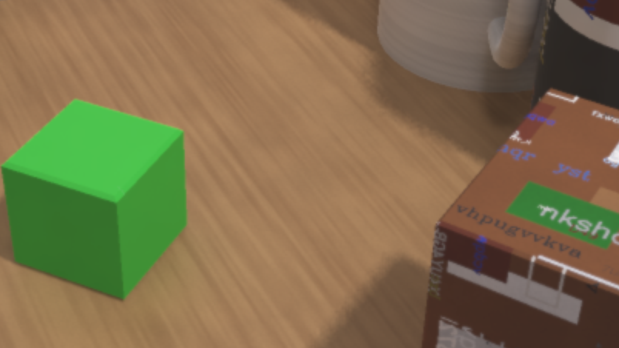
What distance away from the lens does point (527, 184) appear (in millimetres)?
272

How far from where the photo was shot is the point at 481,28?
426 millimetres

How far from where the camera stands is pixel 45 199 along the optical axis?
0.338 meters

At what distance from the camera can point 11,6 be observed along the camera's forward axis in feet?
1.577

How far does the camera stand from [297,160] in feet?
1.328

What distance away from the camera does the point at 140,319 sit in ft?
1.127

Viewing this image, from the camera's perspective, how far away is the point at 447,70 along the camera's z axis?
1.443 feet
